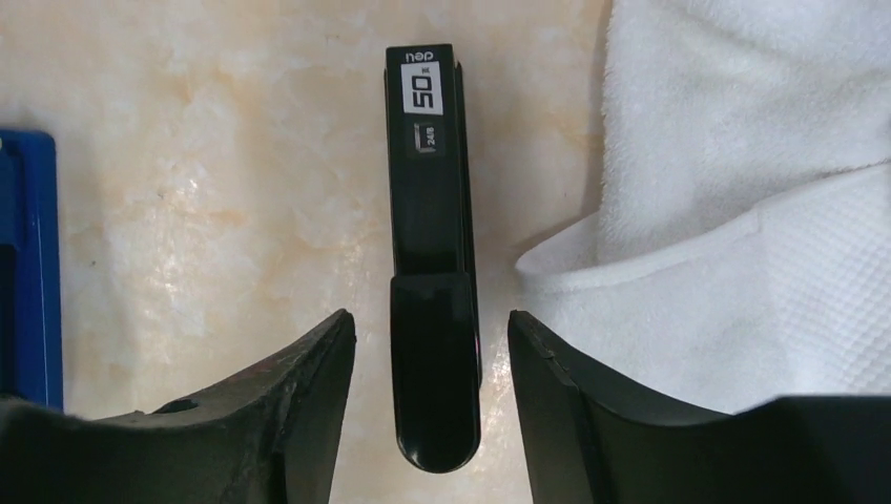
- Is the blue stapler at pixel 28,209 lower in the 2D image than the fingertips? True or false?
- False.
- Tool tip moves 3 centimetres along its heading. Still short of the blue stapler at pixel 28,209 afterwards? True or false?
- True.
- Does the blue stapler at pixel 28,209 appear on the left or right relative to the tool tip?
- Left.
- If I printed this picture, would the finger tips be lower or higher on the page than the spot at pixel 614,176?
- Lower.
